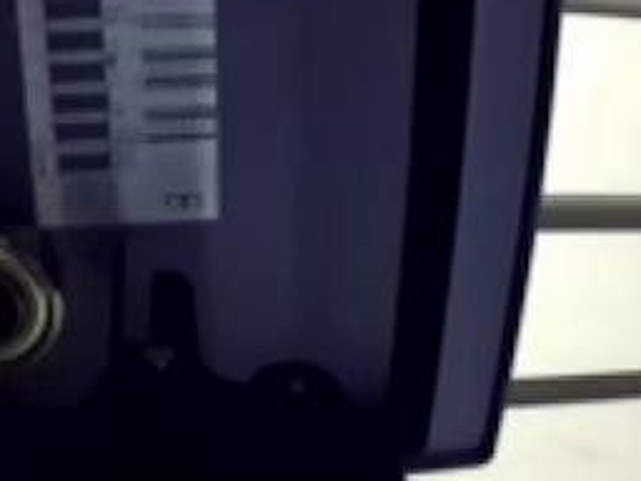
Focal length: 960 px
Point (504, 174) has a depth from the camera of 17.1 centimetres.
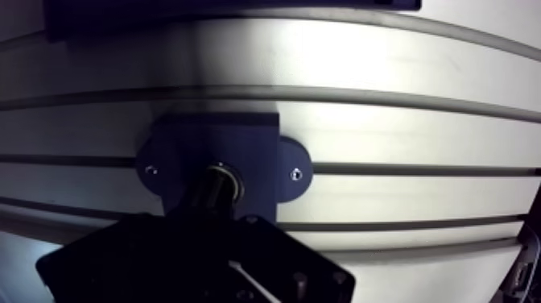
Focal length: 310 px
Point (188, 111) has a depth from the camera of 18.6 centimetres.
